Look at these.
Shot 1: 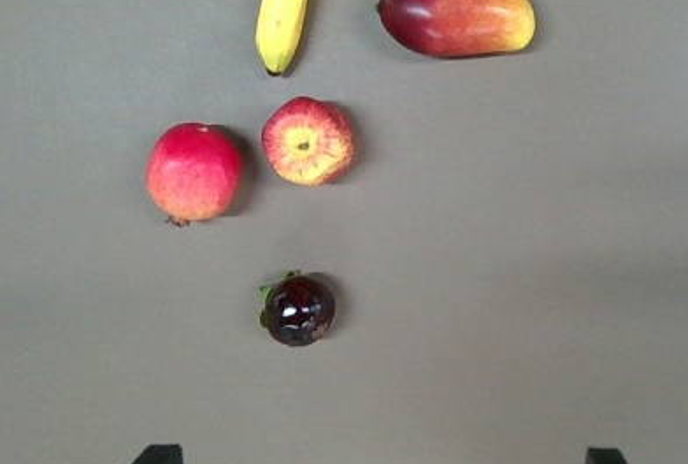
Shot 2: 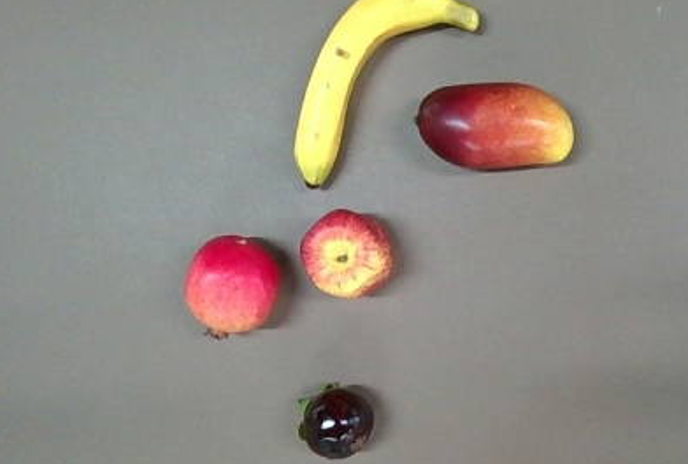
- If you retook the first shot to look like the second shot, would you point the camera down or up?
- Up.
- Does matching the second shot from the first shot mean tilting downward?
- No.
